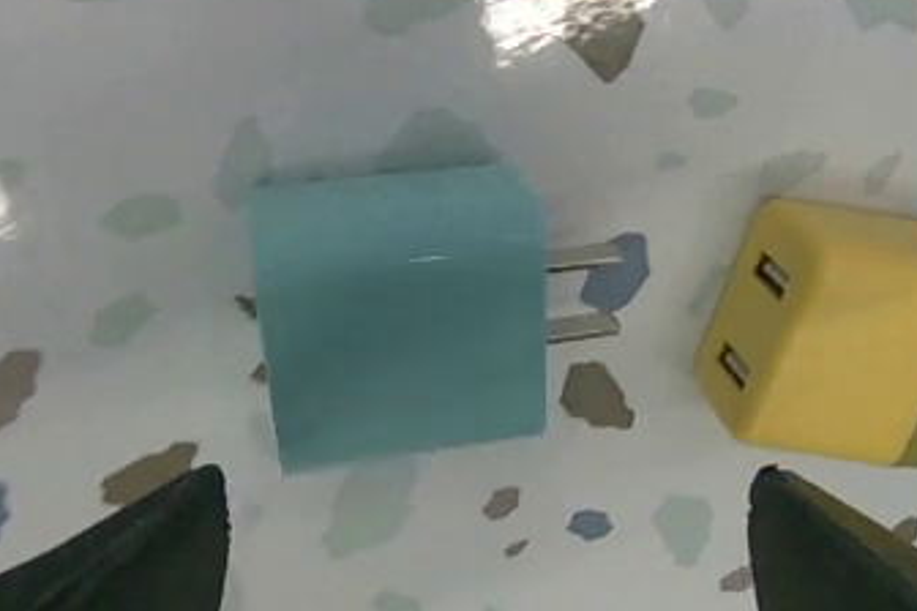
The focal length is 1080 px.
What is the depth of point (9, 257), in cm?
16.3
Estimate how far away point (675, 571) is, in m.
0.234
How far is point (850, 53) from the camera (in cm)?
18.0
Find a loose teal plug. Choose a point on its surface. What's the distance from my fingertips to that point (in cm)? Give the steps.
Where the fingertips would meet: pixel (486, 497), depth ≈ 14.9 cm
Loose teal plug: pixel (399, 315), depth ≈ 15.4 cm
Ahead = object depth - fingertip depth = 15.4 - 14.9 = 0.5 cm
Right of the fingertips ≈ -1.2 cm
Down from the fingertips ≈ -2.6 cm
Straight-line distance = √(ahead² + right² + down²) = √(0.5² + (-1.2)² + (-2.6)²) = 2.9 cm
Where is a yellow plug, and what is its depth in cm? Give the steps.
Position in the image: (858, 334)
Edges: (844, 459), (885, 211)
Size in the image = √((885 - 844)² + (459 - 211)²) = 251 px
Physical size ≈ 4.4 cm
Distance from the camera = focal length × physical size / size in the image = 1080 × 4.4 / 251 = 18.9 cm
